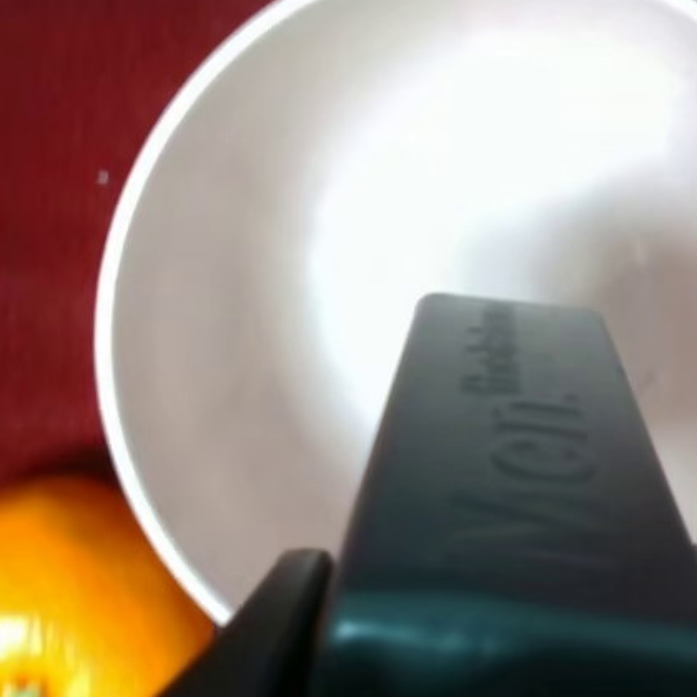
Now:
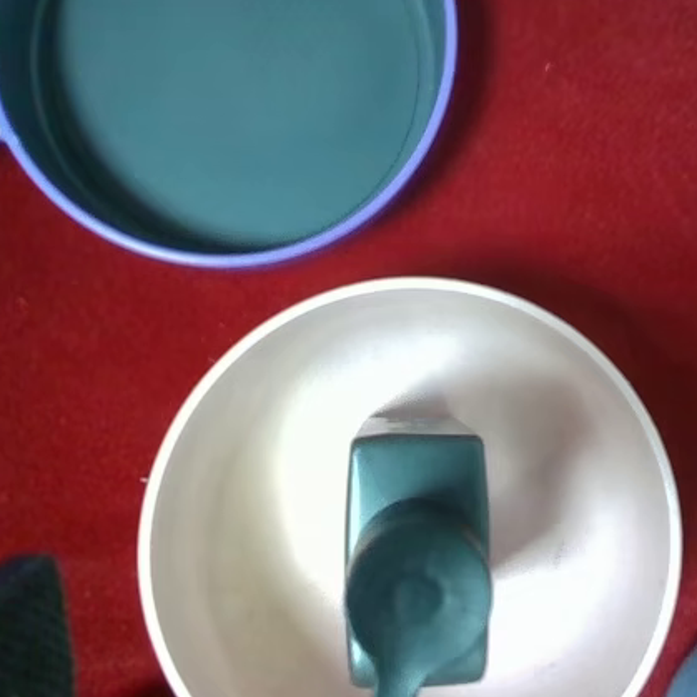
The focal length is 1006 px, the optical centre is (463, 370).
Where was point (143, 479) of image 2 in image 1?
[106, 181]
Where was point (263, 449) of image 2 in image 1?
[280, 171]
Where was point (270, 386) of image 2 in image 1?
[306, 80]
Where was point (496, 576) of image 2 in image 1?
hidden
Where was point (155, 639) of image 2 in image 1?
[107, 419]
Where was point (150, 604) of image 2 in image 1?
[105, 369]
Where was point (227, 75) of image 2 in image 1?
out of view
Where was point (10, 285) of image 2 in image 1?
out of view
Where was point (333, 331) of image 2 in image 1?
[413, 14]
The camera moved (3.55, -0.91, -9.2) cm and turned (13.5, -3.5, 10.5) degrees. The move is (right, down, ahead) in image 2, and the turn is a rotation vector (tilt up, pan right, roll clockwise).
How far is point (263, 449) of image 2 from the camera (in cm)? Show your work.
Same point in image 1: (280, 171)
Lens distortion: small
Corrected for the turn = (280, 171) rotated by (-13.5, 3.5, -10.5) degrees = (334, 440)
Parallax in x = 334 − 263 = 71 px
Pixels from centre = 334 − 463 = -129 px
Depth = (focal length × move right − pixels from centre × move ahead) / parallax = (1006 × 3.55 − (-129) × (-9.2)) / 71 = (3571.3 − 1186.8) / 71 = 2384.5 / 71 = 33.6 cm
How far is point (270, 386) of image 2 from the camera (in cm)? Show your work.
Same point in image 1: (306, 80)
Lens distortion: small
Corrected for the turn = (306, 80) rotated by (-13.5, 3.5, -10.5) degrees = (346, 351)
Parallax in x = 346 − 270 = 76 px
Pixels from centre = 346 − 463 = -117 px
Depth = (focal length × move right − pixels from centre × move ahead) / parallax = (1006 × 3.55 − (-117) × (-9.2)) / 76 = (3571.3 − 1076.4) / 76 = 2494.9 / 76 = 32.8 cm
